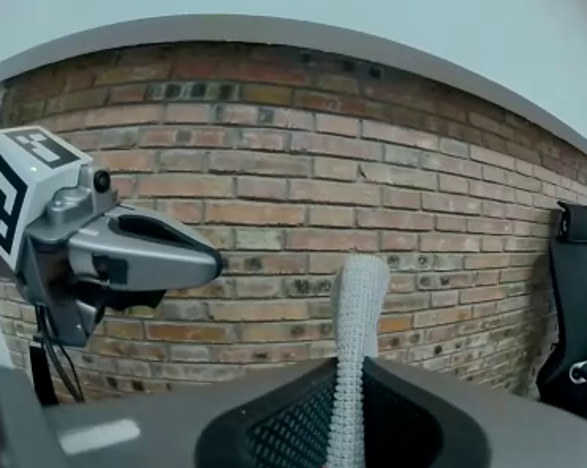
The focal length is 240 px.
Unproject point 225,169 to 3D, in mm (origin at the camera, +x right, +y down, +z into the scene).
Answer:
(-164, -151, 571)

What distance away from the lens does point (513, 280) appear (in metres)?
0.64

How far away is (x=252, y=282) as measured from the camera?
0.59 metres

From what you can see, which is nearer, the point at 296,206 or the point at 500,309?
the point at 296,206

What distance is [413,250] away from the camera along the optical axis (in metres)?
0.61

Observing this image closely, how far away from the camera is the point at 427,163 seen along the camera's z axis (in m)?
0.60

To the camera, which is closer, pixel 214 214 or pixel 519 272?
pixel 214 214

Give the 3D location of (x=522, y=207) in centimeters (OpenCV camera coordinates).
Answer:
(83.4, -10.9, 62.4)

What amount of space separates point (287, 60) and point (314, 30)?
129 mm

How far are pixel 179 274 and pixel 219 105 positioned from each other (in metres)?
0.53

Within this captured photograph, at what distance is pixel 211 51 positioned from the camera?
54.7 centimetres

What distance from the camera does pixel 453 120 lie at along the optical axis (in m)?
0.59

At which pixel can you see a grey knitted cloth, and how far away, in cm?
(353, 354), 8.7 cm

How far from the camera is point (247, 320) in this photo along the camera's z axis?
593mm

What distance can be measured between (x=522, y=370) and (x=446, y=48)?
132.3 centimetres

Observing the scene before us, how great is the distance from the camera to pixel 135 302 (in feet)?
0.67

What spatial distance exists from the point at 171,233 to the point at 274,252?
39.2cm
